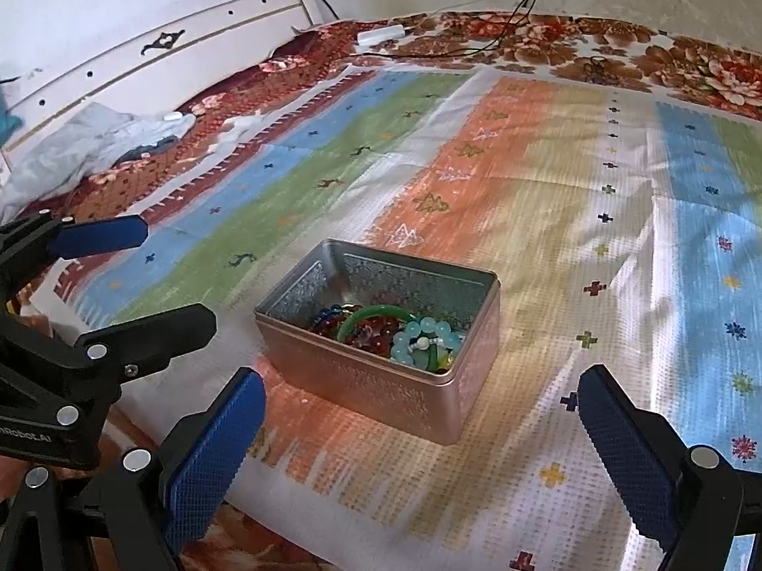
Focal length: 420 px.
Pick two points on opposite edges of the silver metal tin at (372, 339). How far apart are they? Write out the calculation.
Physical size ~ 11.3 cm
Endpoints: (345, 408), (406, 256)
Size in the image = sqrt((406 - 345)**2 + (408 - 256)**2) = 164 px
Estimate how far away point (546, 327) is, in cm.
30.9
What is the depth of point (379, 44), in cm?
105.6
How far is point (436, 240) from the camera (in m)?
0.410
